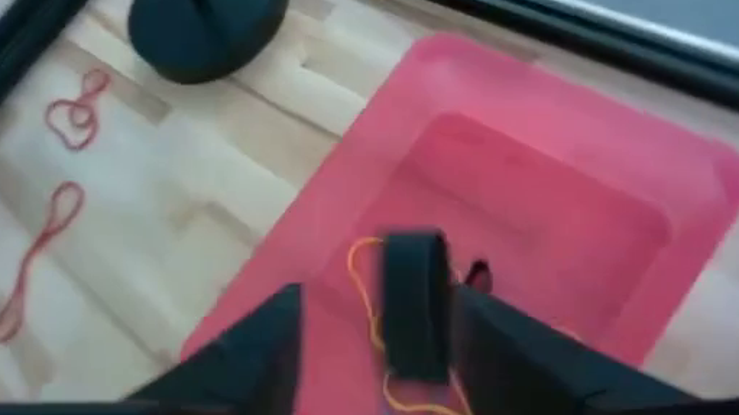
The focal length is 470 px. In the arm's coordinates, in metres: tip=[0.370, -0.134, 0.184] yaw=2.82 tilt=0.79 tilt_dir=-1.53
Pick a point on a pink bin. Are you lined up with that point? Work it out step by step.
Pink bin: at (571, 191)
Spot straight below the gripper: (469, 369)
Error right in the image ~ 0.073 m
Error up in the image ~ 0.107 m
Image right, in the arm's axes = (cos(yaw), sin(yaw)) = (cos(2.82), sin(2.82)) = (-0.949, 0.316)
Image up, in the arm's axes = (-sin(yaw), cos(yaw)) = (-0.316, -0.949)
Move = error right * image right + error up * image up = 0.073 * (-0.949, 0.316) + 0.107 * (-0.316, -0.949) = (-0.103, -0.078) m
Goal = tip + move = (0.370, -0.134) + (-0.103, -0.078) = (0.267, -0.212) m
Distance to move = sqrt((-0.103)**2 + (-0.078)**2) = 0.129 m
Lined up (within 0.02 m)? 0.129 >= 0.02, so no
